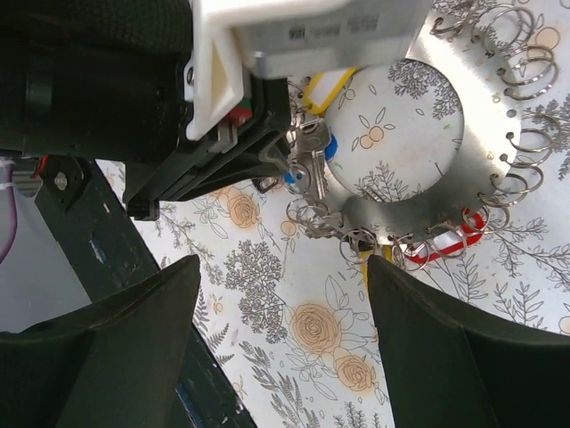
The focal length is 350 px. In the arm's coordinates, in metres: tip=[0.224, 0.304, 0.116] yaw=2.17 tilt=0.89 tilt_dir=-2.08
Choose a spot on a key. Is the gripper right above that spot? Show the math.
Key: at (315, 138)
Where the gripper would land: (355, 233)
Offset right in the picture: about -0.027 m
Offset up in the picture: about 0.063 m
Picture right, in the arm's axes = (cos(yaw), sin(yaw)) = (cos(2.17), sin(2.17)) = (-0.564, 0.826)
Picture up, in the arm's axes = (-sin(yaw), cos(yaw)) = (-0.826, -0.564)
Move = offset right * picture right + offset up * picture up = -0.027 * (-0.564, 0.826) + 0.063 * (-0.826, -0.564) = (-0.037, -0.058) m
New position = tip + move = (0.224, 0.304) + (-0.037, -0.058) = (0.187, 0.246) m
Distance to move = sqrt((-0.037)^2 + (-0.058)^2) = 0.069 m
Lined up (within 0.02 m)? 0.069 >= 0.02, so no
